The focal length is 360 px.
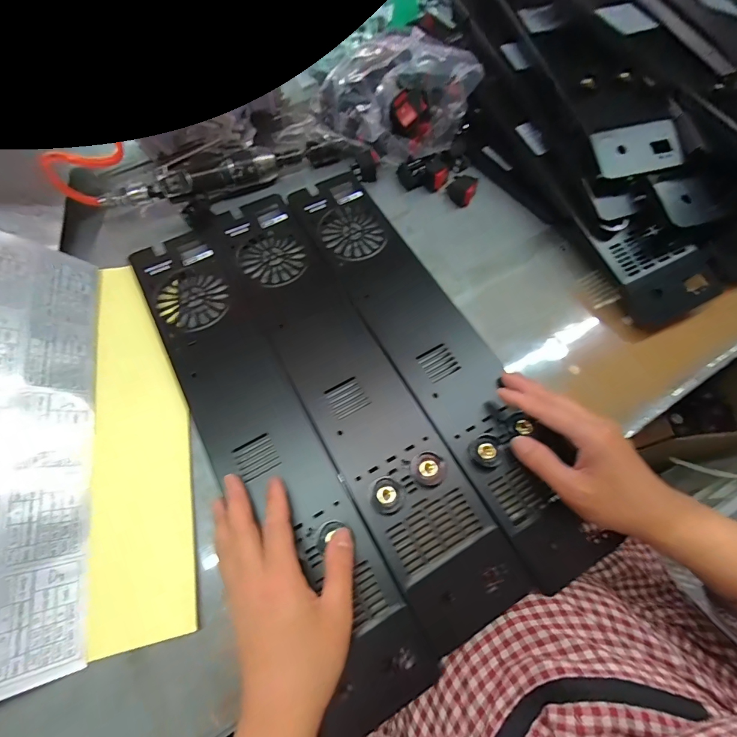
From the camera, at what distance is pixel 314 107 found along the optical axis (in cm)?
49.7

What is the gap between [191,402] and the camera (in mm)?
349

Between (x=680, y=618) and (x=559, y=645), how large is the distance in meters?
0.141

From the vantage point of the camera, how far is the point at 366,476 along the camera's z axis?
32.4 centimetres

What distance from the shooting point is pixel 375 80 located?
0.375 metres

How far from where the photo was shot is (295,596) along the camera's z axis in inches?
9.94

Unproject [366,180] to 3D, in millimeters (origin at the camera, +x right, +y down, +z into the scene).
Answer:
(-3, -249, 483)

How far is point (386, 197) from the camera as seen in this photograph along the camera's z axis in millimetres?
481

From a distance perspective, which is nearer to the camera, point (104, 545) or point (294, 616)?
point (294, 616)

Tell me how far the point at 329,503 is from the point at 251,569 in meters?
0.078

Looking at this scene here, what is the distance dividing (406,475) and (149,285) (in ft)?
1.131

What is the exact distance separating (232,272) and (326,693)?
1.269ft

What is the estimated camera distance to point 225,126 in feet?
1.508

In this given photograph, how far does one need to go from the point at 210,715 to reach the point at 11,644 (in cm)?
15.1

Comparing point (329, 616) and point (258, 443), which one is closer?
point (329, 616)

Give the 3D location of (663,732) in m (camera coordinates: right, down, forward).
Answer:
(0.184, 0.227, 0.227)

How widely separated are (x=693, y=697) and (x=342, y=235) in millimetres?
497

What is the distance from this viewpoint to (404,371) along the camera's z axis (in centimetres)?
36.7

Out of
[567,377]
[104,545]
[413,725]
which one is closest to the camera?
[413,725]

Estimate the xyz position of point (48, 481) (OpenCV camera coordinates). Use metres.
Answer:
(-0.271, 0.096, 0.308)

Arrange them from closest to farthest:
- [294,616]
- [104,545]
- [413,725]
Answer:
[294,616], [413,725], [104,545]

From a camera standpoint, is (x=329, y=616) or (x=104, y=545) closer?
(x=329, y=616)

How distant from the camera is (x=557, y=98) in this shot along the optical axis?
16.72 inches
